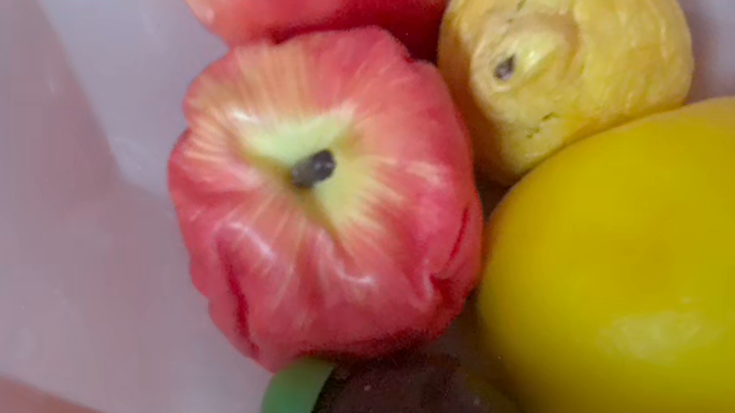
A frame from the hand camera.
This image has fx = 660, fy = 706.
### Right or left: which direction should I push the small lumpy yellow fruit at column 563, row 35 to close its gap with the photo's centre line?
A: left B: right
A

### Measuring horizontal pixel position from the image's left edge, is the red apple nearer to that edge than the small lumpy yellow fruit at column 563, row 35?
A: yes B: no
A

